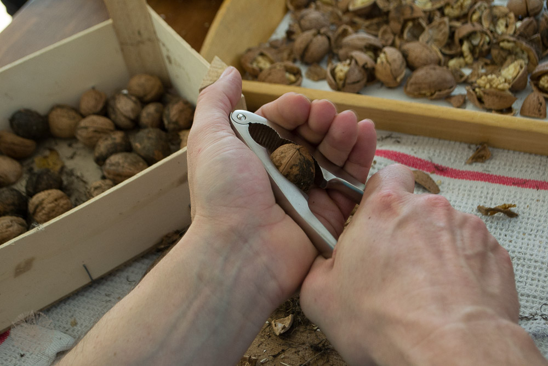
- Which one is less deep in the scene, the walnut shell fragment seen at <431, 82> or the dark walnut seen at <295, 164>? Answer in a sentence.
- The dark walnut is closer to the camera.
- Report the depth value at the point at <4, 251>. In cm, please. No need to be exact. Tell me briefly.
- Close to 39 cm.
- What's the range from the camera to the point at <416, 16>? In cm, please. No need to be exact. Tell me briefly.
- Estimated at 59 cm.
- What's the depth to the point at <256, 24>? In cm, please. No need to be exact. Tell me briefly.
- Around 62 cm.
